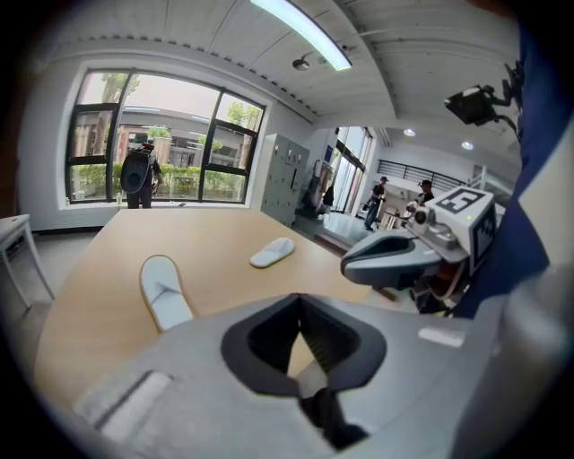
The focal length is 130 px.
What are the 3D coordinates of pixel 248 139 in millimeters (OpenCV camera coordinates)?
(-808, -1699, 2261)

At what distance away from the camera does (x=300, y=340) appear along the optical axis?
20.9 centimetres

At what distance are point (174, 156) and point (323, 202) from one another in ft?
11.73

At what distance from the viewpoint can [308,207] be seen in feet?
10.96

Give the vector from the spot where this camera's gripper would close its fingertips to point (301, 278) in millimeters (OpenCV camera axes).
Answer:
(25, 102, 287)

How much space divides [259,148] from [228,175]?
30.60 inches

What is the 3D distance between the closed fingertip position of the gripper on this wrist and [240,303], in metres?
0.22

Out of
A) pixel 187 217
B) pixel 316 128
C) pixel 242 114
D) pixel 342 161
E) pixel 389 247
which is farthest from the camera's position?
pixel 342 161

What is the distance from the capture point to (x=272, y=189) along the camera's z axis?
226.7cm

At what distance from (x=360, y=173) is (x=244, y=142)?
5.32 metres

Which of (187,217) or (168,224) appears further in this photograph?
(187,217)

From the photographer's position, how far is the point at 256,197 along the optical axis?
7.627ft

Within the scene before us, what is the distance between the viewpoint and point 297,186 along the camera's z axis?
2.62 metres

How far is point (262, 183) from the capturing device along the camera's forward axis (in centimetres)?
219.6

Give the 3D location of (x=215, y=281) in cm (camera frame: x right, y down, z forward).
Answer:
(-18.6, 13.5, 29.5)

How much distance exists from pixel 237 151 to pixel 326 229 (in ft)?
7.78

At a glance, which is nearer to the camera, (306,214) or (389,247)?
(389,247)

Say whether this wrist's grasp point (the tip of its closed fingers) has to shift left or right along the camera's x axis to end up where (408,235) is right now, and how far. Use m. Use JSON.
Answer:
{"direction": "right", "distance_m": 0.143}

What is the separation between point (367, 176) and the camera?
546.5 cm

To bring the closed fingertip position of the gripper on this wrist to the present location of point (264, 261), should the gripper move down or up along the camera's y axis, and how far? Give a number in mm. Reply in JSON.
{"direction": "down", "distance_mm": 56}

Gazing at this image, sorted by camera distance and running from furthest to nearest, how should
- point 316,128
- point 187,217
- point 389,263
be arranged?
1. point 316,128
2. point 187,217
3. point 389,263

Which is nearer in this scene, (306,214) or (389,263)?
(389,263)

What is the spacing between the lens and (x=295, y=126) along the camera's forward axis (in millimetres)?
2461

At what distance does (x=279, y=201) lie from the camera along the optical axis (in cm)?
246.5

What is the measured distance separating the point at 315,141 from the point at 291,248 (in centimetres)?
332.0

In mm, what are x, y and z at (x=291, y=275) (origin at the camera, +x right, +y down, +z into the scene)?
(3, 148, 401)

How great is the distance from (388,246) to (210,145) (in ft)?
8.74
